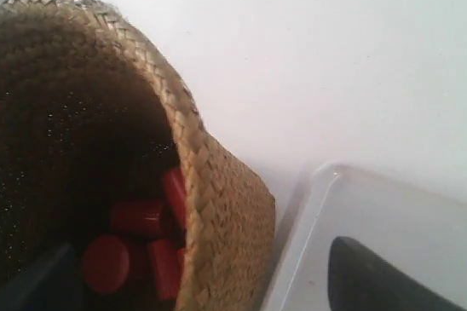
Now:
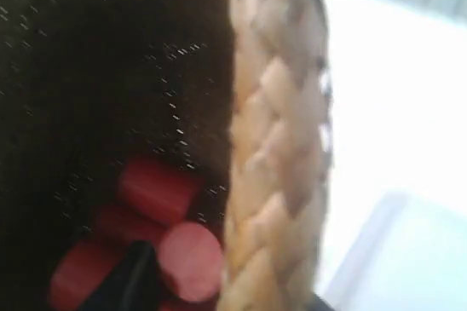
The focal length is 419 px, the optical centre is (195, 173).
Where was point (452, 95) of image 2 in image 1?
[398, 4]
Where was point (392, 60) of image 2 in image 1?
out of view
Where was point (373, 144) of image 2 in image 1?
[308, 99]
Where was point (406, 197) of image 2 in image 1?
[351, 160]
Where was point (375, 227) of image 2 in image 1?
[318, 206]
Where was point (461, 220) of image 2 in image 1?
[416, 176]
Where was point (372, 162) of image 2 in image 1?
[309, 123]
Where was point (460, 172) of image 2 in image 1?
[413, 113]
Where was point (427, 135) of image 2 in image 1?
[370, 70]
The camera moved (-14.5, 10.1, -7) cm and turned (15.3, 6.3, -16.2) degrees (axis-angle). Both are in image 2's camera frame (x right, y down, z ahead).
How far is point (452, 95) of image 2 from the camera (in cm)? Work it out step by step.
Match in image 1: (398, 4)
Lens distortion: small
Without the rotation = (398, 4) rotated by (-15.3, -6.3, 16.2) degrees = (356, 177)
Shift in x = 356 − 452 = -96 px
Pixels from centre = 356 − 195 = 161 px
Depth = (focal length × move right − pixels from centre × move ahead) ÷ shift = (419 × (-14.5) − 161 × (-7)) ÷ (-96) = (-6075.5 − (-1127)) ÷ (-96) = -4948.5 ÷ (-96) = 51.5 cm
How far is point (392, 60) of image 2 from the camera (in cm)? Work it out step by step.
Match in image 1: out of view, so can't triangulate
Estimated depth ≈ 56.4 cm
